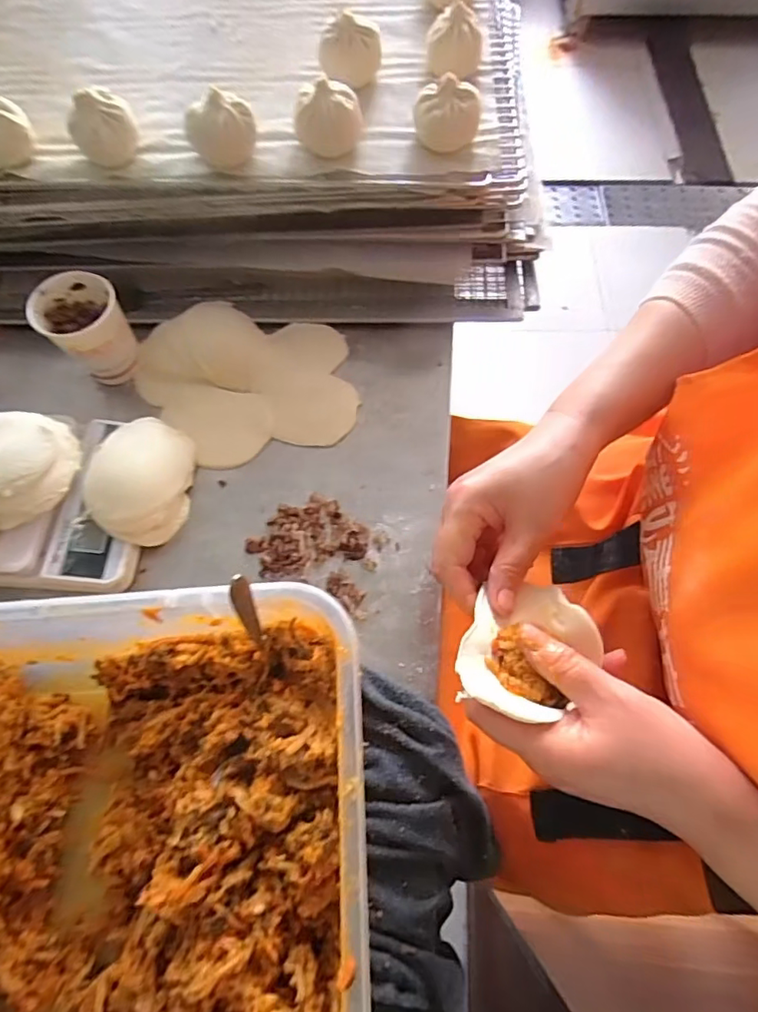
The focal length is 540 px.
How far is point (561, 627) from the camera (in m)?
0.289
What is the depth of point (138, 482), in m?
0.455
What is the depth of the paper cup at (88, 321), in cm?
51.4
